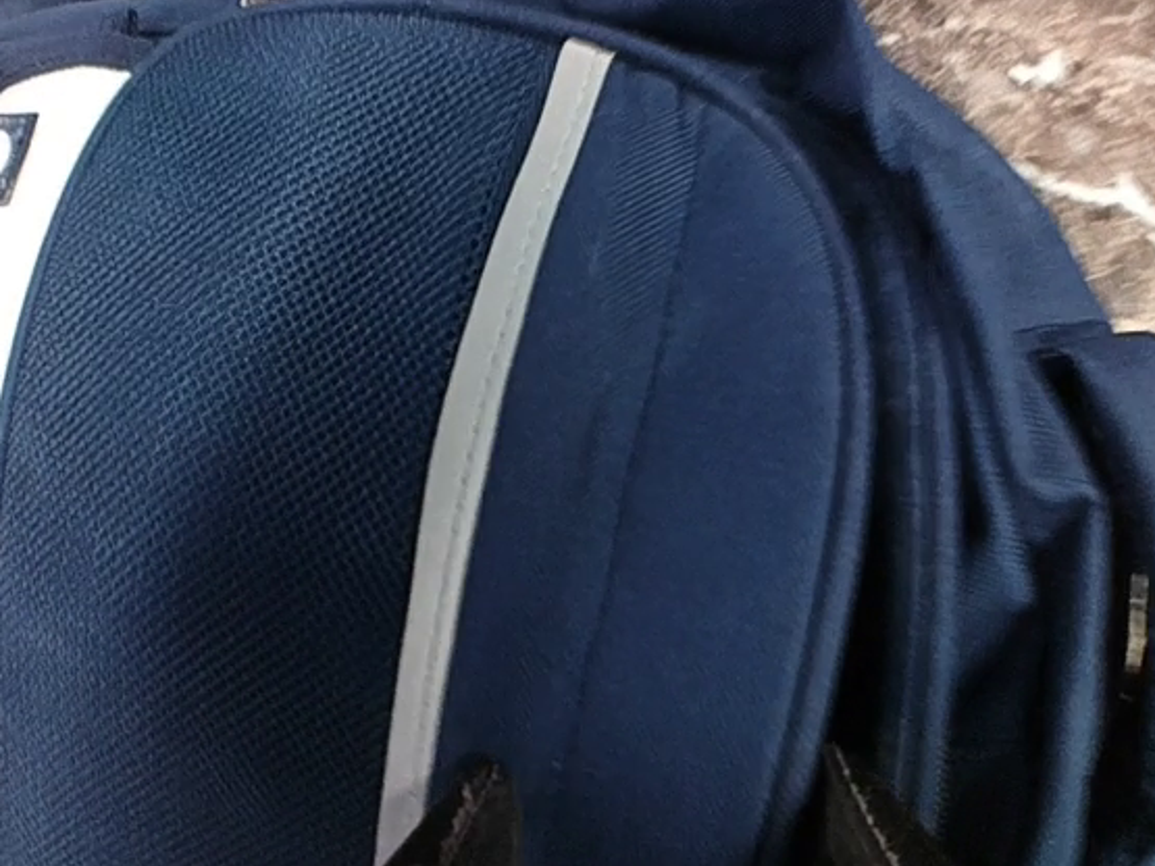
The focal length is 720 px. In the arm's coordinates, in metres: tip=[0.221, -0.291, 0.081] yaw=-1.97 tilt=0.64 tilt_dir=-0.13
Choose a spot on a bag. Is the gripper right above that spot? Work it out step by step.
Bag: pixel (548, 371)
Where the gripper would land: (664, 789)
Error right in the image ~ -0.015 m
Error up in the image ~ 0.061 m
Image right, in the arm's axes = (cos(yaw), sin(yaw)) = (cos(-1.97), sin(-1.97)) = (-0.389, -0.921)
Image up, in the arm's axes = (-sin(yaw), cos(yaw)) = (0.921, -0.389)
Move = error right * image right + error up * image up = -0.015 * (-0.389, -0.921) + 0.061 * (0.921, -0.389) = (0.062, -0.010) m
New position = tip + move = (0.221, -0.291) + (0.062, -0.010) = (0.283, -0.301) m
Distance to move = sqrt(0.062**2 + (-0.010)**2) = 0.063 m
Lined up (within 0.02 m)? 0.063 >= 0.02, so no
